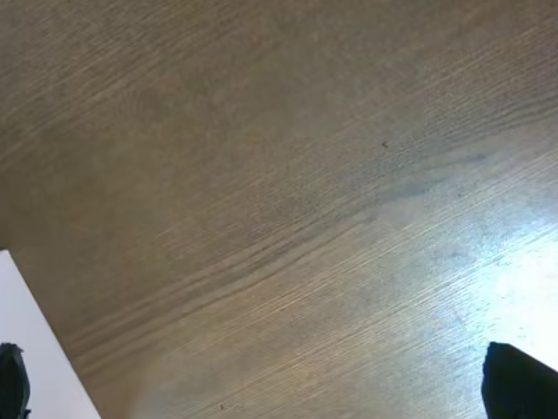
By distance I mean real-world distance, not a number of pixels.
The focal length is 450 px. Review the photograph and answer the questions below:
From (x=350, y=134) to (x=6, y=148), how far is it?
0.255 m

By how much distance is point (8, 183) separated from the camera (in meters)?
0.320

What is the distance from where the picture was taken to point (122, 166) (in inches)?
12.75

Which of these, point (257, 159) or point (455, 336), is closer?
point (257, 159)

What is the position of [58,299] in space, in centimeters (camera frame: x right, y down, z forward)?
(-17.1, 7.0, 33.4)

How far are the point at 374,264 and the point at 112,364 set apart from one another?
0.219m

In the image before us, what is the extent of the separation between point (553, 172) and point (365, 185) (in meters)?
0.139

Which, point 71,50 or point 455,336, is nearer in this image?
point 71,50

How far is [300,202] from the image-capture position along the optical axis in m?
0.337

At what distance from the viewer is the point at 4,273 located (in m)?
0.311

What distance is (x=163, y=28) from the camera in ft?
1.027

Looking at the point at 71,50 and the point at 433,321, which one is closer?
the point at 71,50

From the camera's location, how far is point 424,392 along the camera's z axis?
0.364m

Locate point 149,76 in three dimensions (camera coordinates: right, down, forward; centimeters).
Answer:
(-9.4, -9.6, 31.7)

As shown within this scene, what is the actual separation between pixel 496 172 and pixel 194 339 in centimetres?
26.0

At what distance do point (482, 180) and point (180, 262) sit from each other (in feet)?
0.767

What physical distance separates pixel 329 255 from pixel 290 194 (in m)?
0.055

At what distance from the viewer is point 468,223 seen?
347mm

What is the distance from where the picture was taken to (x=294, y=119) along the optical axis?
12.92 inches

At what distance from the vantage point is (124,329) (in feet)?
1.118

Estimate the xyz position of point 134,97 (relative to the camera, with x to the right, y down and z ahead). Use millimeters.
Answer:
(-105, -81, 318)
